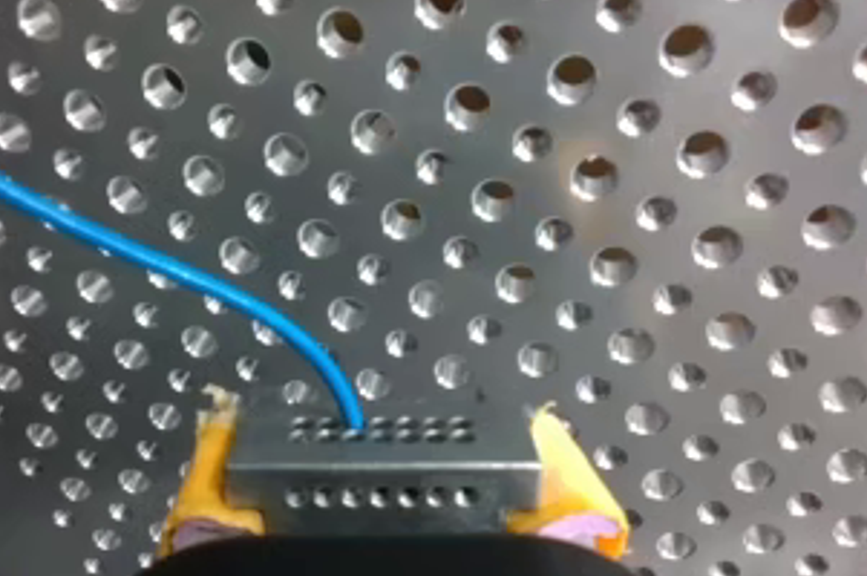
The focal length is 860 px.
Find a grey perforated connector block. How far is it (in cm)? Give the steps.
Location: (427, 473)
Edge pixels: (228, 469), (540, 469)
Span in pixels = 540 − 228 = 312 px
True span ≈ 3.9 cm
Distance = focal length × true span / span in pixels = 860 × 3.9 / 312 = 10.8 cm
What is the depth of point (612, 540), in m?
0.11
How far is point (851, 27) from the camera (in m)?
0.15
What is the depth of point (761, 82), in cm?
15.7
